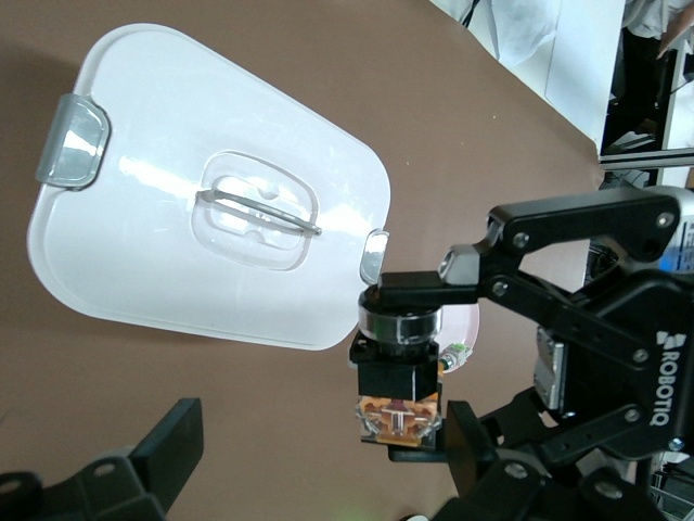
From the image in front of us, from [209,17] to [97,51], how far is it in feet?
0.770

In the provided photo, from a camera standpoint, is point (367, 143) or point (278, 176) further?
point (367, 143)

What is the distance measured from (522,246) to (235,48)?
1.532ft

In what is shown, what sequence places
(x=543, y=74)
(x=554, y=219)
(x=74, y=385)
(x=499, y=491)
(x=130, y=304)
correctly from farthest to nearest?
(x=543, y=74) > (x=74, y=385) > (x=130, y=304) > (x=554, y=219) > (x=499, y=491)

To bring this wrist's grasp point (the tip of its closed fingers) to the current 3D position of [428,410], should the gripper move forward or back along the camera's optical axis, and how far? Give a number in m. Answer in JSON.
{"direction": "forward", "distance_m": 0.062}

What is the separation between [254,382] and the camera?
579 mm

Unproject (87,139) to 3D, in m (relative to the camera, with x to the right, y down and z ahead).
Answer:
(-0.188, -0.090, 0.297)

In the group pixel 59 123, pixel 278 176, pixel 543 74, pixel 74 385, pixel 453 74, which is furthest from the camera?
pixel 543 74

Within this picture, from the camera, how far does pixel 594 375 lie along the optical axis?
8.24 inches

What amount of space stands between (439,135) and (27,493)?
77.7 cm

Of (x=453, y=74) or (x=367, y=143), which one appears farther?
(x=453, y=74)

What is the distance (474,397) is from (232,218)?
0.768 metres

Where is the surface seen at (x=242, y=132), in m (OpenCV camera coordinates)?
(-0.096, -0.118, 0.373)

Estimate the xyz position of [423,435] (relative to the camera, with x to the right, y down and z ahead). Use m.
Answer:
(0.040, 0.094, 0.231)

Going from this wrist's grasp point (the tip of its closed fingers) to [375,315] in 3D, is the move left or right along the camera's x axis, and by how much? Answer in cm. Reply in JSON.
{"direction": "right", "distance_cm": 2.3}

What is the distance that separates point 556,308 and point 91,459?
19.76 inches

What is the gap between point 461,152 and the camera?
2.697 ft

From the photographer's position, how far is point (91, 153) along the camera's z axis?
0.299 meters

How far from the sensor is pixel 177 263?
13.64 inches

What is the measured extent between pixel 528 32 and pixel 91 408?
1.051 meters

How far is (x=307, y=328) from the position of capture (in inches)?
17.27

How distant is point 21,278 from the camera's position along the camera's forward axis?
404 millimetres

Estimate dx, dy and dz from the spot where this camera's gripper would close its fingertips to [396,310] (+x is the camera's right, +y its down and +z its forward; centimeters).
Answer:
(3.4, -3.9, 5.3)

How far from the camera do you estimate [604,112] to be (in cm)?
124.9

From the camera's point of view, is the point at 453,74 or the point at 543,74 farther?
the point at 543,74

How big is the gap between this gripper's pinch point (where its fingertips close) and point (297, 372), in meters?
0.476

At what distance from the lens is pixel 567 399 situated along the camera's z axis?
21.8 cm
